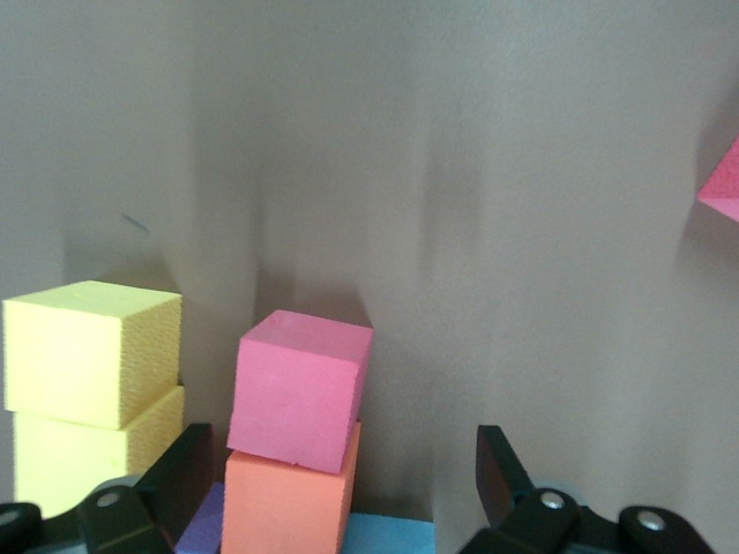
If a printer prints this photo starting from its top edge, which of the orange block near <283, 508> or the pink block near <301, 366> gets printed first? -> The pink block
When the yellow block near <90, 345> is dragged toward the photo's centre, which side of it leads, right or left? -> Right
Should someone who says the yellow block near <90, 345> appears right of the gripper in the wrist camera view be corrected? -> Yes
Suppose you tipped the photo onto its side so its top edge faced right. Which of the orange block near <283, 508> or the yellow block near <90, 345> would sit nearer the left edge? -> The orange block
